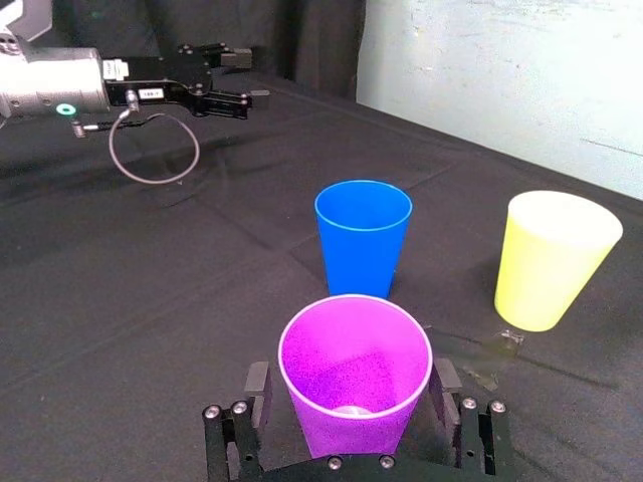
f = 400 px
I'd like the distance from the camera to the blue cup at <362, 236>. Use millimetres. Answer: Roughly 237 millimetres from the viewpoint.
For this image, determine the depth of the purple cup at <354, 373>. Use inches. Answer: Roughly 8.6 inches from the viewpoint.
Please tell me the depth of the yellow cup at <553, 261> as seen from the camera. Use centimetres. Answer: Close to 23.3 centimetres.
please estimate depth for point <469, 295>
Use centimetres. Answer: About 30.6 centimetres from the camera.
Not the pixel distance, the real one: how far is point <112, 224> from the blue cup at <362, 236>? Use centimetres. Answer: Around 28.1 centimetres, point to point.
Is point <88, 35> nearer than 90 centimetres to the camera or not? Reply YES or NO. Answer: YES
